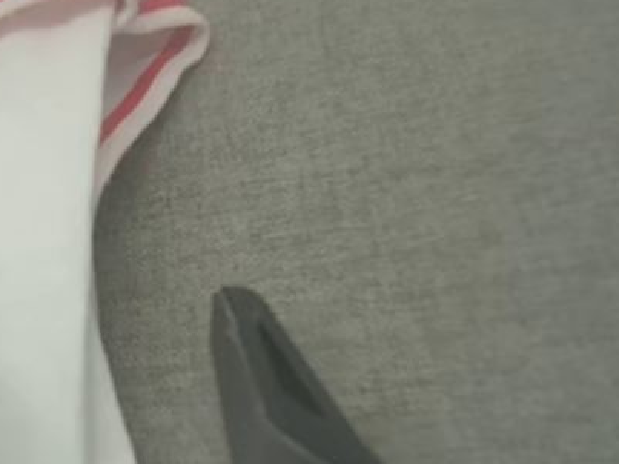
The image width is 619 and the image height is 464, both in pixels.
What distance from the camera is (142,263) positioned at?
0.115 metres

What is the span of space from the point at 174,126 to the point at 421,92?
38 mm

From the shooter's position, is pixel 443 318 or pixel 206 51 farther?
pixel 206 51

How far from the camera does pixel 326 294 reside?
111 mm

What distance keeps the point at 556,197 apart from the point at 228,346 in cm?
5.0

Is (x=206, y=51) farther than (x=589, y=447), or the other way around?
(x=206, y=51)

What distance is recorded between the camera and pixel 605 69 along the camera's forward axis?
0.128 metres

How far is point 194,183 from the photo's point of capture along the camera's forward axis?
122 millimetres

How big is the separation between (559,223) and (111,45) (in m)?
0.074

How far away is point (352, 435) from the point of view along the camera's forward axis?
8.5 cm

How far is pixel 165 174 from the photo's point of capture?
4.86 inches

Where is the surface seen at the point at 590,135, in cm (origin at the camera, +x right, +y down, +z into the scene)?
(3.7, -1.3, 12.2)

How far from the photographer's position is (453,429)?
0.101 metres

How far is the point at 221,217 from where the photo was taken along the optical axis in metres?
0.119

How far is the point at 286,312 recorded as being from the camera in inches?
4.32

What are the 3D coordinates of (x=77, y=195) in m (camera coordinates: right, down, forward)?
(-0.034, -0.006, 0.111)

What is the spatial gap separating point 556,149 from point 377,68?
0.095 feet

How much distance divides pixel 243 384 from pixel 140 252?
0.035 metres

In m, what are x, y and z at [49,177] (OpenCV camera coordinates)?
(-0.039, -0.009, 0.112)

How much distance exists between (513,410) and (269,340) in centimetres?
3.0
